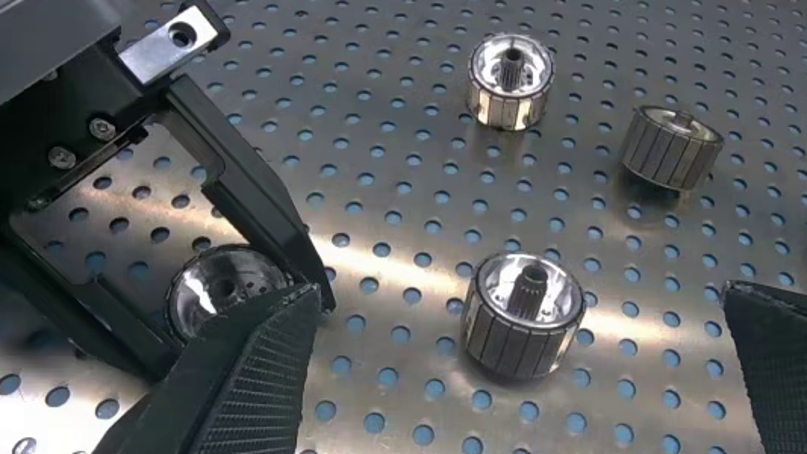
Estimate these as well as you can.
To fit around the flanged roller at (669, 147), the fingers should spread 37 millimetres.
